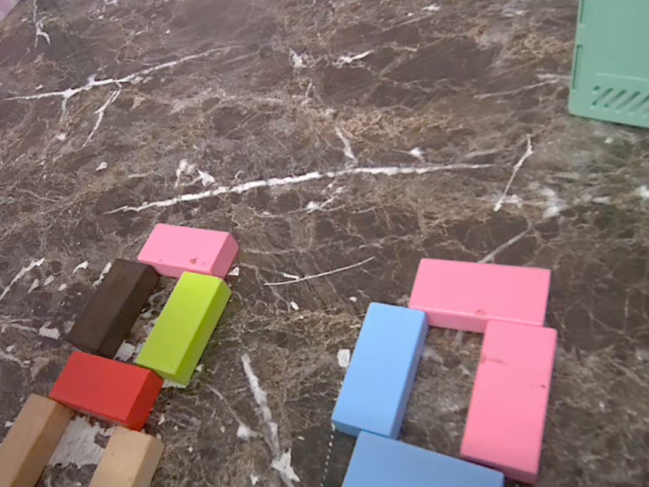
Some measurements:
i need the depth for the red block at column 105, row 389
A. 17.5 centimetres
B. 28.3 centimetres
B
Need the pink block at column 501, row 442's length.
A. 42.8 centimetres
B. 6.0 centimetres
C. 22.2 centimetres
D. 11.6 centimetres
B
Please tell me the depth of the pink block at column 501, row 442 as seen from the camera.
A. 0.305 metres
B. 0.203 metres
B
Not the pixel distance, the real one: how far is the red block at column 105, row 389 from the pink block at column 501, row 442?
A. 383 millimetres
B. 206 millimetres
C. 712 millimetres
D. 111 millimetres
B
